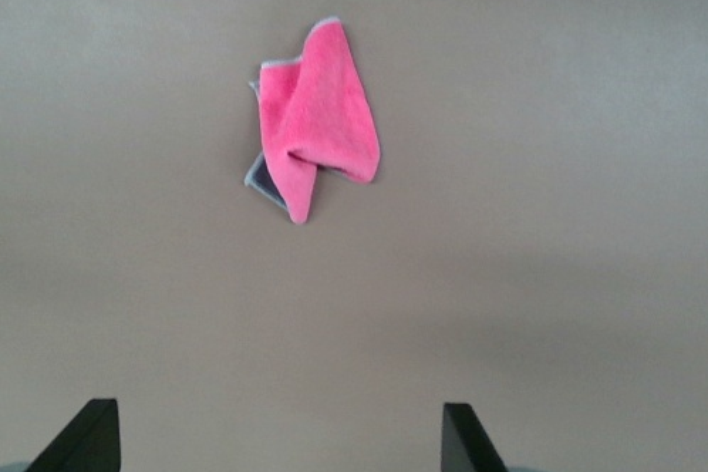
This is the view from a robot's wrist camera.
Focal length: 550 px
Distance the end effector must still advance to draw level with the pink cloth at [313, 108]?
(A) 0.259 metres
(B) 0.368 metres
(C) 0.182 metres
(B) 0.368 metres
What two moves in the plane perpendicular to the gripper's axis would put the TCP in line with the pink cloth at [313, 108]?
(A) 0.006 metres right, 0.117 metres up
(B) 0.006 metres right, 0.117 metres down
(A) 0.006 metres right, 0.117 metres up
